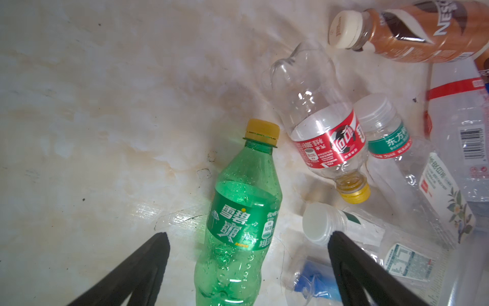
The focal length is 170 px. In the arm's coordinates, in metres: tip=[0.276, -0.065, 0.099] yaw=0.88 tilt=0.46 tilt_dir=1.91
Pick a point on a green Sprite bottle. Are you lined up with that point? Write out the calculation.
Green Sprite bottle: at (244, 201)
Where the gripper would land: (233, 214)
Gap right in the picture ~ 0.008 m
Gap up in the picture ~ 0.009 m
Picture right, in the arm's axes = (cos(yaw), sin(yaw)) = (cos(0.88), sin(0.88)) = (0.637, 0.771)
Picture up, in the arm's axes = (-sin(yaw), cos(yaw)) = (-0.771, 0.637)
Move = gap right * picture right + gap up * picture up = 0.008 * (0.637, 0.771) + 0.009 * (-0.771, 0.637) = (-0.002, 0.012) m
Goal = tip + move = (0.276, -0.065) + (-0.002, 0.012) = (0.274, -0.053) m
Distance to move = sqrt((-0.002)**2 + 0.012**2) = 0.012 m
Lined up (within 0.02 m)? 0.012 < 0.02, so yes
